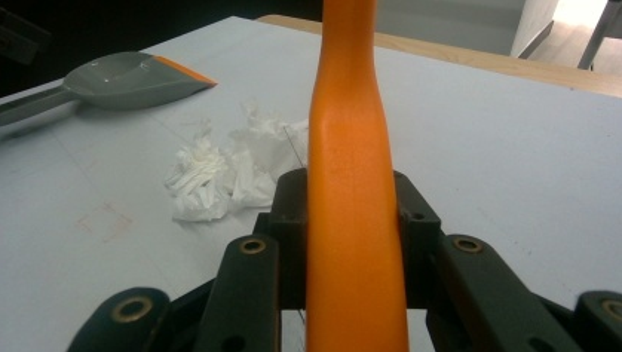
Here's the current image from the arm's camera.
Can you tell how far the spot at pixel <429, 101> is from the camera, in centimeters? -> around 34.1cm
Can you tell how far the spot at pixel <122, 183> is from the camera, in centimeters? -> around 29.1cm
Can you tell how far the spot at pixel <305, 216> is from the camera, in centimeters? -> around 7.9cm
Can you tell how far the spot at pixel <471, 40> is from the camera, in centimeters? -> around 150.3cm
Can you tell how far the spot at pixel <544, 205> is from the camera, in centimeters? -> around 22.5cm
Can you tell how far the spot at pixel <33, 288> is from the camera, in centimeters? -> around 21.7cm
